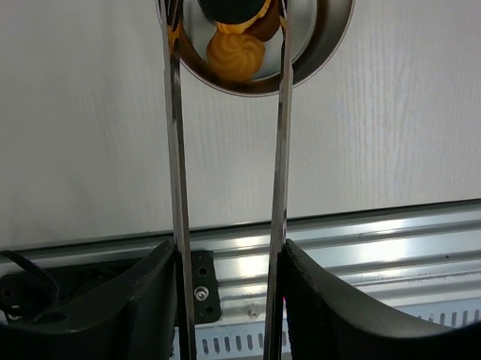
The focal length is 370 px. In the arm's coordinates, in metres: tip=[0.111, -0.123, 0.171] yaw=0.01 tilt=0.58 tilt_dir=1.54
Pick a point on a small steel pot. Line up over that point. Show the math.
Small steel pot: pixel (326, 26)
Spot straight below the gripper: (225, 167)
Error right in the image ≈ 0.071 m
Error up in the image ≈ 0.102 m
Image right, in the arm's axes = (cos(yaw), sin(yaw)) = (cos(0.01), sin(0.01)) = (1.000, 0.010)
Image up, in the arm's axes = (-sin(yaw), cos(yaw)) = (-0.010, 1.000)
Move = error right × image right + error up × image up = 0.071 × (1.000, 0.010) + 0.102 × (-0.010, 1.000) = (0.070, 0.103) m
Target = tip + move = (0.111, -0.123) + (0.070, 0.103) = (0.181, -0.020) m
Distance to move = √(0.070² + 0.103²) = 0.125 m
Lined up to begin with (within 0.02 m)? 0.125 ≥ 0.02, so no
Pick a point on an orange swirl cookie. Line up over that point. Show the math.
Orange swirl cookie: pixel (235, 57)
Spot straight below the gripper: (225, 167)
Error right in the image ≈ 0.008 m
Error up in the image ≈ 0.084 m
Image right, in the arm's axes = (cos(yaw), sin(yaw)) = (cos(0.01), sin(0.01)) = (1.000, 0.010)
Image up, in the arm's axes = (-sin(yaw), cos(yaw)) = (-0.010, 1.000)
Move = error right × image right + error up × image up = 0.008 × (1.000, 0.010) + 0.084 × (-0.010, 1.000) = (0.007, 0.084) m
Target = tip + move = (0.111, -0.123) + (0.007, 0.084) = (0.118, -0.039) m
Distance to move = √(0.007² + 0.084²) = 0.084 m
Lined up to begin with (within 0.02 m)? 0.084 ≥ 0.02, so no
